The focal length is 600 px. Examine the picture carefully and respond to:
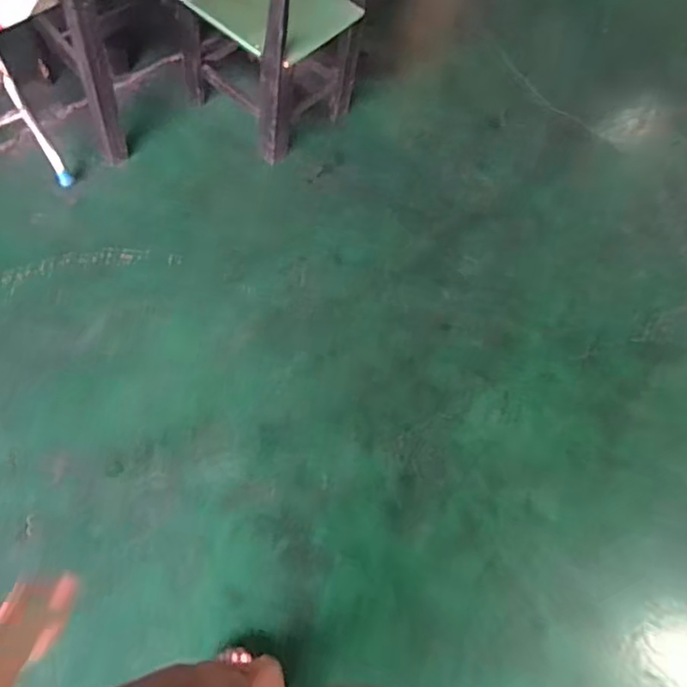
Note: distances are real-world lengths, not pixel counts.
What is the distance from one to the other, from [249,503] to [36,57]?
1.43 m

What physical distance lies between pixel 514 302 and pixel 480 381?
310 millimetres

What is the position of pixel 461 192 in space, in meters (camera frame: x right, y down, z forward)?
(0.324, -0.438, 1.777)

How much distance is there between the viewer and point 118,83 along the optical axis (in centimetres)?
180.6

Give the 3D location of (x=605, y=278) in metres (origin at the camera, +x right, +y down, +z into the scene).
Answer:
(0.656, -0.177, 1.685)

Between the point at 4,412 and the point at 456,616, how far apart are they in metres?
1.09

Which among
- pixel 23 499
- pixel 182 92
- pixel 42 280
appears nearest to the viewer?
pixel 23 499

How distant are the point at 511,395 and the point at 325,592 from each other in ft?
2.04

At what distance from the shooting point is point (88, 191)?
1622mm

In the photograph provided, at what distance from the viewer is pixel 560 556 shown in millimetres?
1422

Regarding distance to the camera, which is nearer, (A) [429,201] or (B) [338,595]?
(B) [338,595]

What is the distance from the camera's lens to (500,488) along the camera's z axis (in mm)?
1451

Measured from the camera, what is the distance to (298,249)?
1.63 m

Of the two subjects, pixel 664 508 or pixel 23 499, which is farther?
pixel 664 508

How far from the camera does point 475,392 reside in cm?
152.7

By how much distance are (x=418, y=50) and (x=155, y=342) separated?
1468 mm

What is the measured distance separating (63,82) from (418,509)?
160.8 cm

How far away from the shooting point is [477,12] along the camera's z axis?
7.319ft

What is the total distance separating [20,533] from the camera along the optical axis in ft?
4.09

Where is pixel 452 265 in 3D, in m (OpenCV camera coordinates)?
(0.287, -0.221, 1.724)

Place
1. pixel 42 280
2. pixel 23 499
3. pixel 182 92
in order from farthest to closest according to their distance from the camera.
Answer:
pixel 182 92, pixel 42 280, pixel 23 499

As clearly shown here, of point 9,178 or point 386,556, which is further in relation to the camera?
point 9,178

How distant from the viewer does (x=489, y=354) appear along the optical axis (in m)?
1.57
